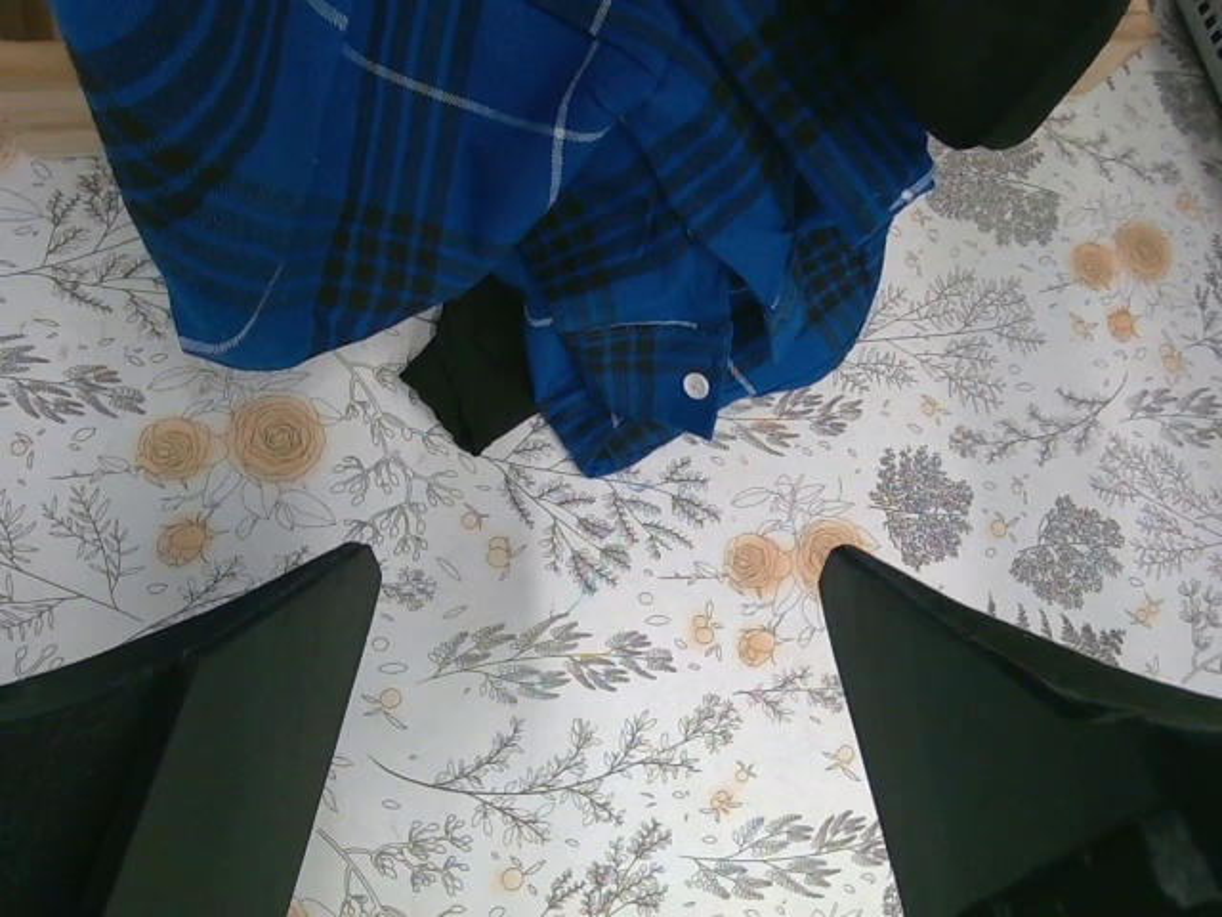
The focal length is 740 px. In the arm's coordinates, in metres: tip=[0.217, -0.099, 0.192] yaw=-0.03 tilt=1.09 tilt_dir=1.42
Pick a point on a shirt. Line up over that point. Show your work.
Shirt: at (684, 172)
Going straight down, the gripper lands at: (512, 595)
Error right in the picture ~ 0.041 m
Error up in the picture ~ 0.133 m
Picture right, in the arm's axes = (cos(yaw), sin(yaw)) = (cos(-0.03), sin(-0.03)) = (1.000, -0.030)
Picture up, in the arm's axes = (-sin(yaw), cos(yaw)) = (0.030, 1.000)
Move = error right * picture right + error up * picture up = 0.041 * (1.000, -0.030) + 0.133 * (0.030, 1.000) = (0.045, 0.132) m
Target = tip + move = (0.217, -0.099) + (0.045, 0.132) = (0.262, 0.033) m
Length of the move = sqrt(0.045**2 + 0.132**2) = 0.139 m
Already lined up (within 0.02 m)? 0.139 >= 0.02, so no
